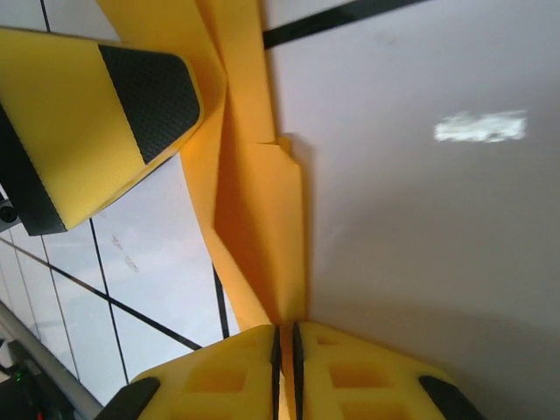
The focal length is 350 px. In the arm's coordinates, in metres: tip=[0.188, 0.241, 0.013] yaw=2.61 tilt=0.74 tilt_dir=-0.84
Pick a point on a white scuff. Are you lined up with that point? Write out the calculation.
White scuff: at (500, 126)
Where the gripper would land, going straight down: (299, 332)
Gap right in the image: about 0.041 m
Gap up in the image: about 0.056 m
Image right, in the arm's axes = (cos(yaw), sin(yaw)) = (cos(2.61), sin(2.61)) = (-0.862, 0.507)
Image up, in the arm's axes = (-sin(yaw), cos(yaw)) = (-0.507, -0.862)
Move = gap right * image right + gap up * image up = 0.041 * (-0.862, 0.507) + 0.056 * (-0.507, -0.862) = (-0.064, -0.027) m
New position = tip + move = (0.188, 0.241) + (-0.064, -0.027) = (0.124, 0.214) m
Distance to move = sqrt((-0.064)^2 + (-0.027)^2) = 0.069 m
Lined up (within 0.02 m)? 0.069 >= 0.02, so no
